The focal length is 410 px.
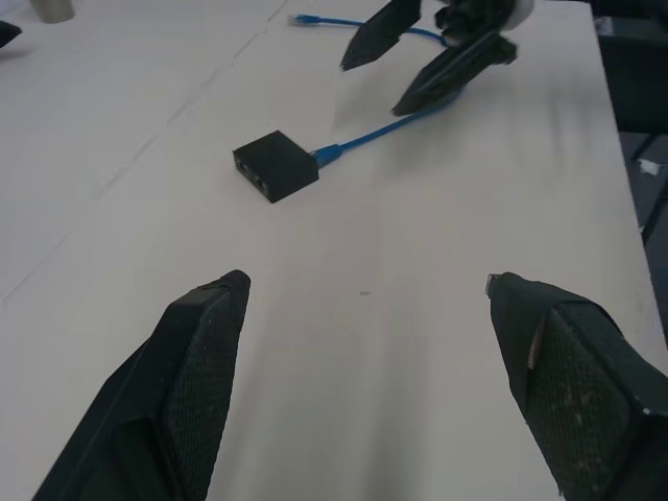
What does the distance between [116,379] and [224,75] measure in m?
0.42

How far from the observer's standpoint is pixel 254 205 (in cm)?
29.7

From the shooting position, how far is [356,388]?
20.6cm

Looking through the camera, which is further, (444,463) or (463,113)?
(463,113)

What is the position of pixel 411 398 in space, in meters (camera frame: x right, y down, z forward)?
(0.038, 0.072, 0.202)

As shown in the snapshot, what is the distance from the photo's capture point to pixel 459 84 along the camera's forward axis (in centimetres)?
26.4

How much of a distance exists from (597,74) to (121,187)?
1.489 ft

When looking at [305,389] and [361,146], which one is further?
[361,146]

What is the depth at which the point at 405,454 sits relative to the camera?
0.19 meters

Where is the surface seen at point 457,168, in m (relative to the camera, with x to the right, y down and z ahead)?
(0.095, -0.064, 0.314)

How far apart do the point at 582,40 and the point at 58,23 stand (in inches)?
25.20

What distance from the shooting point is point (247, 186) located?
1.018ft

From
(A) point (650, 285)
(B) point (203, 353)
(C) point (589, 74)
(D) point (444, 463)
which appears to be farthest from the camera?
(C) point (589, 74)

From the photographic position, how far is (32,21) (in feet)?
1.75

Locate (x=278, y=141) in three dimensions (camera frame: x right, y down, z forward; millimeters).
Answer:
(-43, -86, 319)

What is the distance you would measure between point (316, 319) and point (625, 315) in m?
0.18

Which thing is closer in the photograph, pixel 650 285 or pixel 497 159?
pixel 650 285

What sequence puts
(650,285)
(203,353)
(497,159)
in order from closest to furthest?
(203,353) < (650,285) < (497,159)

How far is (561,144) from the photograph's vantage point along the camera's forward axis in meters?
0.33

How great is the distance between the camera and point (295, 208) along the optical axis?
0.963 ft

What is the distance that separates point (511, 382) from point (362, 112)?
0.32 m

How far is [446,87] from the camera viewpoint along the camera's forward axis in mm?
263

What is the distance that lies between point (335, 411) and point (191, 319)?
5.71 inches
